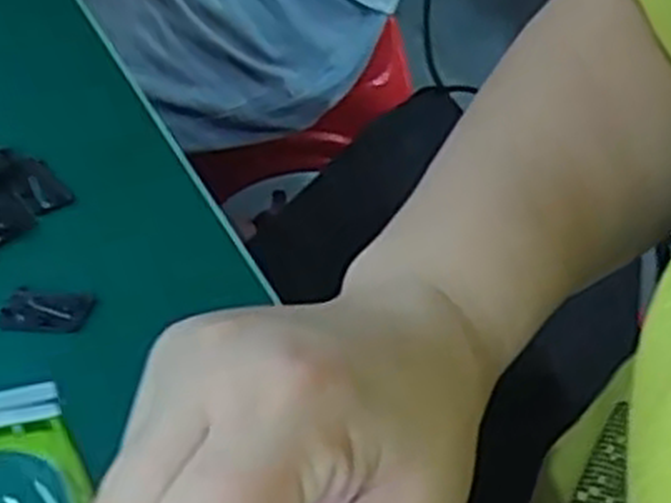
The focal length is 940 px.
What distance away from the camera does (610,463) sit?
370 millimetres

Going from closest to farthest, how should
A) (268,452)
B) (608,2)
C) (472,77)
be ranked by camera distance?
(268,452) < (608,2) < (472,77)

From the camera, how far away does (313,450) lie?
0.212 metres

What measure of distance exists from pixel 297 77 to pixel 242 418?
0.568 meters

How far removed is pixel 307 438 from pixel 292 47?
573 mm

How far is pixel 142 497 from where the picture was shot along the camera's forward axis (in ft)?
0.704

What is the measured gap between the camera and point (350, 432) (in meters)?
0.217

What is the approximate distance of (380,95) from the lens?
0.899 metres

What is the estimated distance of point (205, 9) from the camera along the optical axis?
720mm

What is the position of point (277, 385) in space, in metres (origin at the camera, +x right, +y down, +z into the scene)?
(-0.013, 0.030, 0.213)

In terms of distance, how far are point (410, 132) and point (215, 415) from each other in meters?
0.534

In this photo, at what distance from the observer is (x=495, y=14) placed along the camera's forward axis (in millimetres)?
1581

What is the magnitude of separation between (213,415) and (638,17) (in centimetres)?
21.7

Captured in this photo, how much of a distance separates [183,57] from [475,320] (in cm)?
50.4

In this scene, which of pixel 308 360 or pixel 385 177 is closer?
pixel 308 360

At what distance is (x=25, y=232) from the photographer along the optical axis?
0.388 metres

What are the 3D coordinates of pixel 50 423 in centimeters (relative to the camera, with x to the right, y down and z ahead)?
(-7.5, 4.6, 25.1)

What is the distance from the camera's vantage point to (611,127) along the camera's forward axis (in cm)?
31.9

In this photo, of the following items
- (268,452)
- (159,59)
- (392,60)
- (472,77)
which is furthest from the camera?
(472,77)

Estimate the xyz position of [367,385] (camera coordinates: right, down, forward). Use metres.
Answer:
(0.008, 0.032, 0.224)

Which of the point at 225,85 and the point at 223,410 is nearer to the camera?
the point at 223,410

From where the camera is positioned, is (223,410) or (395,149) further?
(395,149)
